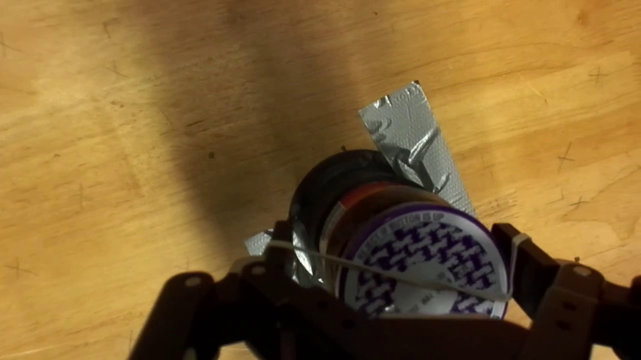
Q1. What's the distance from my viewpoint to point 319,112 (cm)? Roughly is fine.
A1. Point 319,112 sits about 26cm away.

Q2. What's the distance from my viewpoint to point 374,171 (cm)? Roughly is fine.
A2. Point 374,171 sits about 25cm away.

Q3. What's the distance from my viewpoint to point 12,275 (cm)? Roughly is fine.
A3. Point 12,275 sits about 25cm away.

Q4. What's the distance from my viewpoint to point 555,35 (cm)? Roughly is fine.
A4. Point 555,35 sits about 27cm away.

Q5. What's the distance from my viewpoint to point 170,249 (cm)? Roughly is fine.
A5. Point 170,249 sits about 26cm away.

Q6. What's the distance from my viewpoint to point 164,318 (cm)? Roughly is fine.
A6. Point 164,318 sits about 9cm away.

